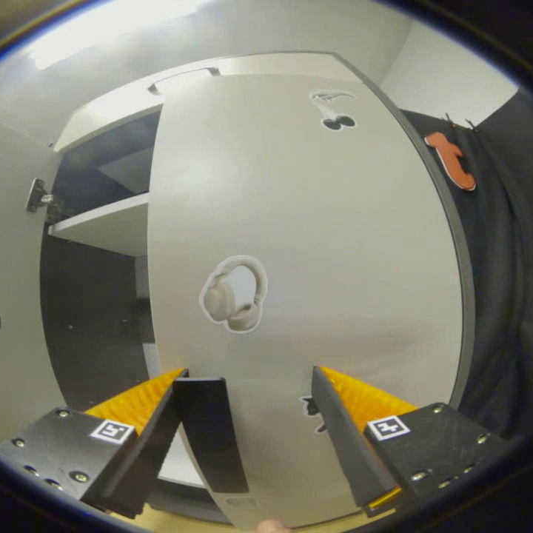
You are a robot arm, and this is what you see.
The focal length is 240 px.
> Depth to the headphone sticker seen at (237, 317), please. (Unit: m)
Roughly 0.151 m.
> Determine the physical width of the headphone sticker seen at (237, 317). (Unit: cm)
Roughly 4.2 cm.
